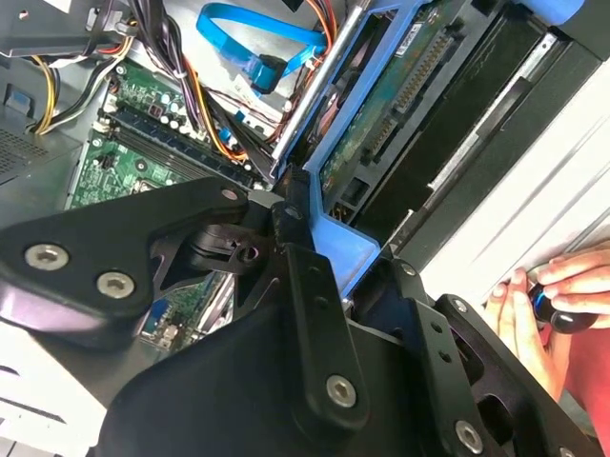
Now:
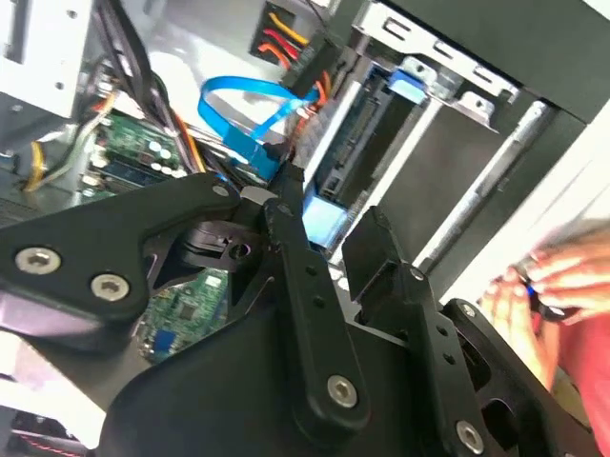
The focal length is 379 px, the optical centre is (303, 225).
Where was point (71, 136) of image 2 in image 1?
[85, 85]
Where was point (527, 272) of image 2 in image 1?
[538, 277]
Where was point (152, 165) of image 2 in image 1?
[161, 118]
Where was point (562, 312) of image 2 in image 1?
[572, 318]
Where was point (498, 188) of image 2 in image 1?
[501, 129]
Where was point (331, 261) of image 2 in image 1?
hidden
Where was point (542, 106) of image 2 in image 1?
[552, 38]
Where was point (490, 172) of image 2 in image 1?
[493, 111]
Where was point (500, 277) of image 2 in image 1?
[508, 280]
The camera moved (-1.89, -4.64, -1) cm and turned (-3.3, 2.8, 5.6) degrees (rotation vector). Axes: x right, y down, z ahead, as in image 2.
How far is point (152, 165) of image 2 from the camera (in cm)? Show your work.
In image 1: (161, 118)
Lens distortion: small
With the camera's turn undone = (161, 118) rotated by (3.3, -2.8, -5.6) degrees = (125, 108)
Shift in y = 108 - 165 = -57 px
Pixels from centre = 108 - 225 = -117 px
Depth = (focal length * move down - pixels from centre * move ahead) / shift = (379 * (-4.64) - (-117) * (-1)) / (-57) = (-1758.56 - 117) / (-57) = -1875.56 / (-57) = 32.9 cm
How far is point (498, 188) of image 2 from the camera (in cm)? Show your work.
In image 1: (501, 129)
Lens distortion: small
With the camera's turn undone = (501, 129) rotated by (3.3, -2.8, -5.6) degrees = (470, 90)
Shift in y = 90 - 188 = -98 px
Pixels from centre = 90 - 225 = -135 px
Depth = (focal length * move down - pixels from centre * move ahead) / shift = (379 * (-4.64) - (-135) * (-1)) / (-98) = (-1758.56 - 135) / (-98) = -1893.56 / (-98) = 19.3 cm
